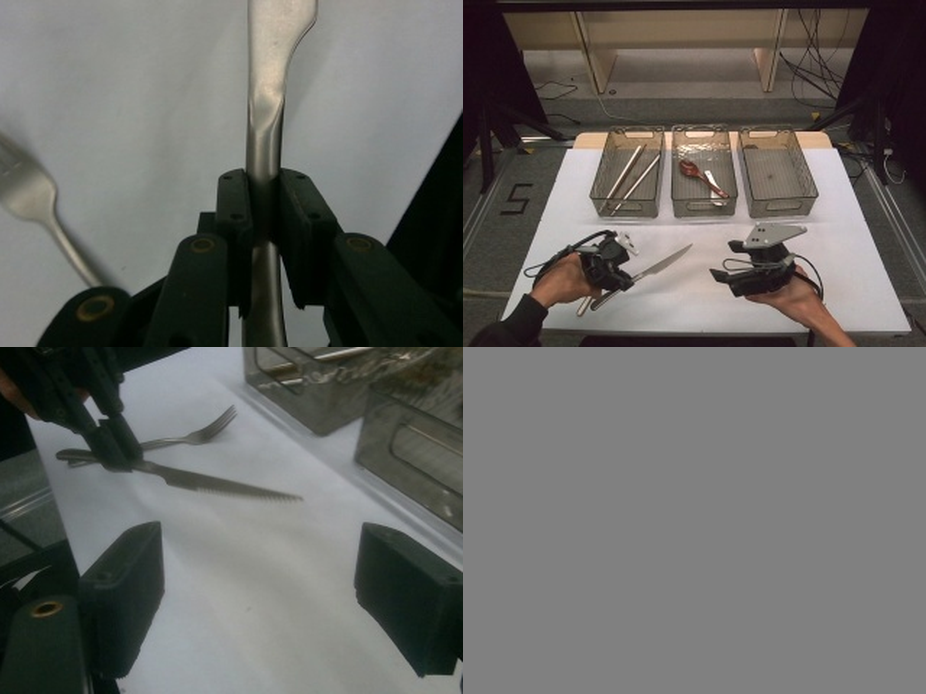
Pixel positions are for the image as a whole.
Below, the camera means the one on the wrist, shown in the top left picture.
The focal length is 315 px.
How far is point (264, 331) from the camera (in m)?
0.095
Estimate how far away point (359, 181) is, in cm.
15.6
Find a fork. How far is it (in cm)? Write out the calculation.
Location: (15, 188)
Endpoints: (1, 203), (37, 161)
Apparent size = √((37 - 1)² + (203 - 161)²) = 55 px
Actual size ≈ 2.4 cm
Depth = focal length · actual size / apparent size = 315 · 2.4 / 55 = 13.7 cm
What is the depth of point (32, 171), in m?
0.141
